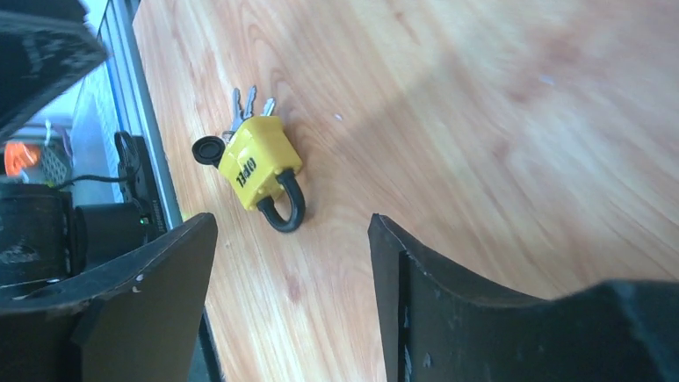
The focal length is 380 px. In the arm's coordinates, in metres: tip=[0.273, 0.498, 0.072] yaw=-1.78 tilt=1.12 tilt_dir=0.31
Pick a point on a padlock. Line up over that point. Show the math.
Padlock: at (258, 161)
Spot straight below the gripper: (367, 215)
Offset right in the picture: about -0.053 m
Offset up in the picture: about 0.029 m
Picture right, in the arm's axes = (cos(yaw), sin(yaw)) = (cos(-1.78), sin(-1.78)) = (-0.208, -0.978)
Picture up, in the arm's axes = (-sin(yaw), cos(yaw)) = (0.978, -0.208)
Move = offset right * picture right + offset up * picture up = -0.053 * (-0.208, -0.978) + 0.029 * (0.978, -0.208) = (0.039, 0.046) m
Goal = tip + move = (0.273, 0.498) + (0.039, 0.046) = (0.312, 0.544) m
Length of the move = sqrt(0.039^2 + 0.046^2) = 0.060 m
Lined up before the move (within 0.02 m)? 0.060 >= 0.02, so no
